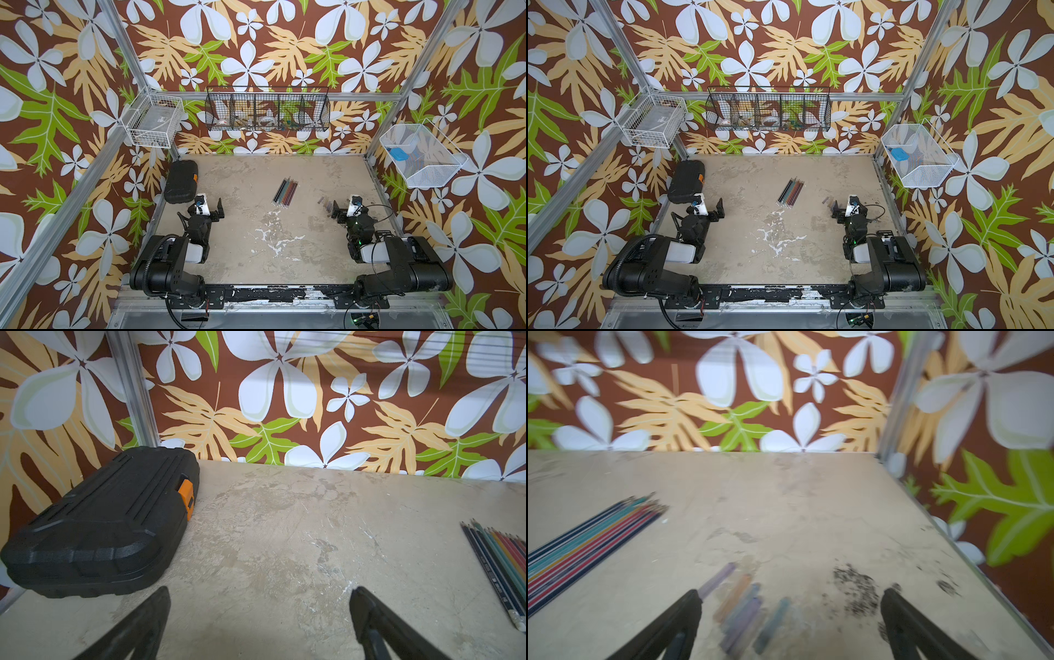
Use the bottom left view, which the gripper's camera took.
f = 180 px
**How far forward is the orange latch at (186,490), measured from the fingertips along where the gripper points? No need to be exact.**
about 18 centimetres

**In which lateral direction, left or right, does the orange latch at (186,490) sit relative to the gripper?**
left

